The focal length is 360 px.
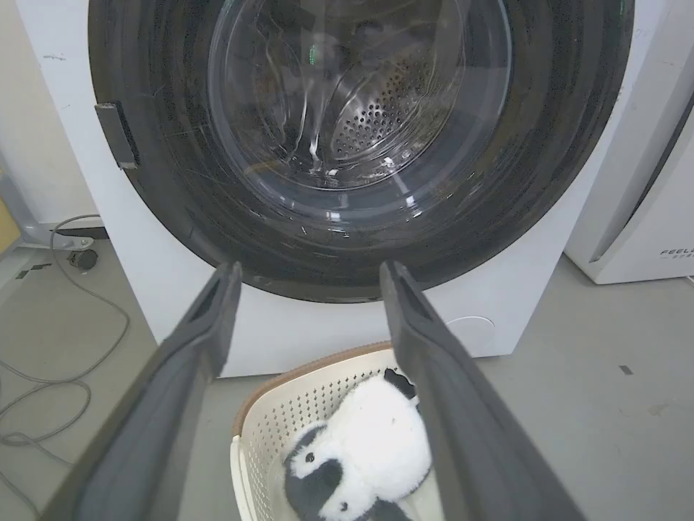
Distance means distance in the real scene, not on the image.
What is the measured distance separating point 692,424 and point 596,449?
0.190 metres

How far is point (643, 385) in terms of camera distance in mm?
658

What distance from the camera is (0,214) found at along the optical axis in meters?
0.804

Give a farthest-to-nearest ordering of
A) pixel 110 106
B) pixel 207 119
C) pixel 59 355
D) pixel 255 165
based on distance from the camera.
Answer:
1. pixel 59 355
2. pixel 255 165
3. pixel 207 119
4. pixel 110 106

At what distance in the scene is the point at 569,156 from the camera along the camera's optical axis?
14.92 inches

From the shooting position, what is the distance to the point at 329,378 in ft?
1.683

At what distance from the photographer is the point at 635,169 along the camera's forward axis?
0.709m

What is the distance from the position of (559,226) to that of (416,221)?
0.687 ft

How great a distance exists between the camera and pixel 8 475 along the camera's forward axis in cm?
49.4

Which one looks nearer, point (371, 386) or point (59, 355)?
point (371, 386)

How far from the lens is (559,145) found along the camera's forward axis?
0.374 meters

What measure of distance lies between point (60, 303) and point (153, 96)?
2.475ft

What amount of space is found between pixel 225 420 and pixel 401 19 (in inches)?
24.37

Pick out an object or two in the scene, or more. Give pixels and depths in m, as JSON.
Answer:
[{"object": "washing machine door", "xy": [358, 137], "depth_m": 0.431}]

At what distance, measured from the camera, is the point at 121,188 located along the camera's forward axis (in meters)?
0.370

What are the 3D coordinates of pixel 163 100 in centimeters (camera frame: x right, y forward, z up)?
(-17.4, 31.5, 15.1)

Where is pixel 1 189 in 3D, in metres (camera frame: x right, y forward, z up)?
(-0.873, 0.792, 0.180)
